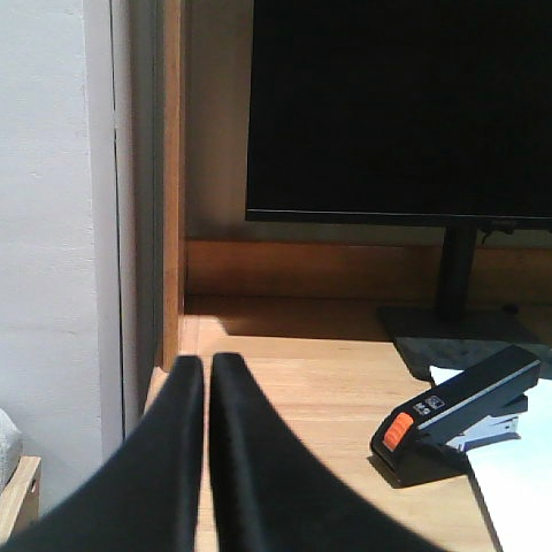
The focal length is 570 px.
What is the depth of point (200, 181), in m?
0.787
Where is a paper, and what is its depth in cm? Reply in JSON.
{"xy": [533, 476], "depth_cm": 44.5}
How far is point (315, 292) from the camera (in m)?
0.791
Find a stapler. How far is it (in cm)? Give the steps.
Position in the image: (470, 411)
Edges: (386, 464), (537, 381)
Span in pixels = √((537 - 386)² + (464 - 381)²) = 172 px
Actual span ≈ 14.2 cm
Depth = focal length × actual span / span in pixels = 570 × 14.2 / 172 = 47.1 cm
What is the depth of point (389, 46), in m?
0.546
